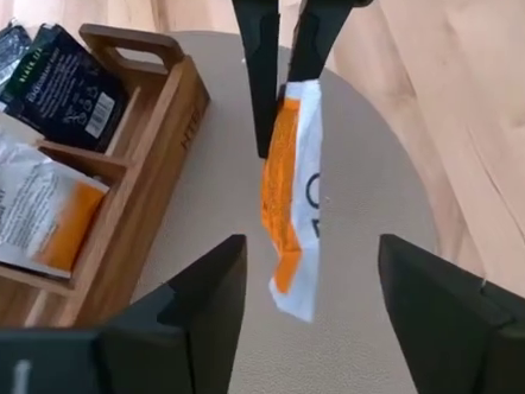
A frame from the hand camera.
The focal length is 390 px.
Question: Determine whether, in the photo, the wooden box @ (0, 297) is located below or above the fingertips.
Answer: In the photo, the wooden box @ (0, 297) is below the fingertips.

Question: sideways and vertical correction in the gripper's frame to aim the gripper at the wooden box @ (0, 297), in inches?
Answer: In the gripper's own frame, pointing the fingers straight at the wooden box @ (0, 297) calls for a shift of 7.0 in to the left and 3.3 in down.

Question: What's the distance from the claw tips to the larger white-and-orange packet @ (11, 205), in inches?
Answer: The larger white-and-orange packet @ (11, 205) is 7.4 in away.

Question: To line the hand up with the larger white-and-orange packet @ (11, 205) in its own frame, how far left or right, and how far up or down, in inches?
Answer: To center the larger white-and-orange packet @ (11, 205) on the tool axis, the gripper moves 6.3 in to the left and 1.0 in down.

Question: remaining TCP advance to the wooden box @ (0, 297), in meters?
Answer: 0.095 m in the pointing direction.

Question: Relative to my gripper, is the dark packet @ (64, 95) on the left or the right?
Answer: Pretty sure it's left.

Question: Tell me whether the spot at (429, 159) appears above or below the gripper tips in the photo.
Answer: The spot at (429, 159) appears above the gripper tips in the photo.

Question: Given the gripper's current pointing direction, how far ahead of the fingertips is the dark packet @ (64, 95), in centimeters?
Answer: 14.7 cm or so.

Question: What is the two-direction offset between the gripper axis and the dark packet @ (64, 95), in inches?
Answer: The in-plane displacement from the gripper axis to the dark packet @ (64, 95) amounts to 5.7 in to the left and 1.1 in up.

